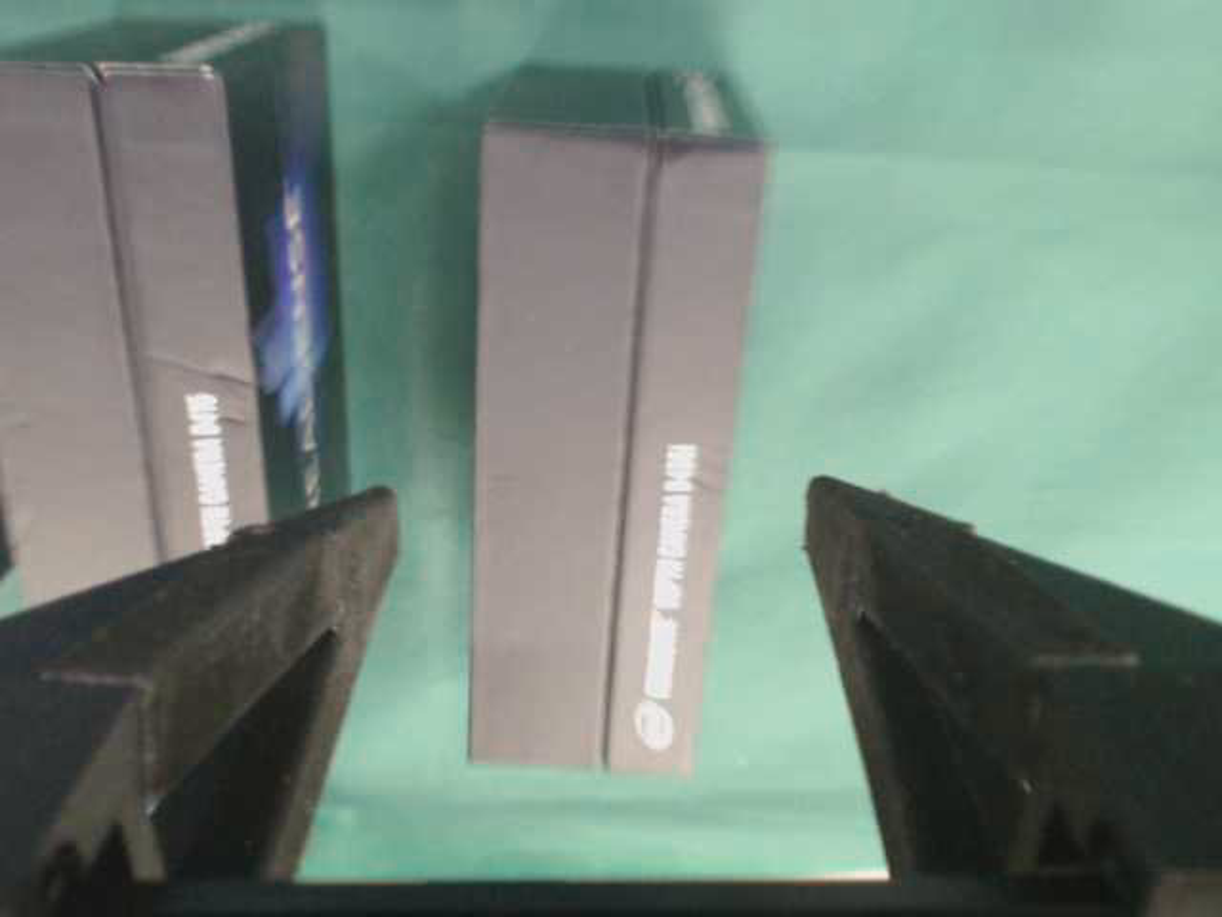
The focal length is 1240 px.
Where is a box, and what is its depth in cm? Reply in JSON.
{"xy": [621, 182], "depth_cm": 22.4}
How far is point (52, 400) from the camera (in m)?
0.245
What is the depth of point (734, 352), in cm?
23.9
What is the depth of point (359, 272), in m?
0.324
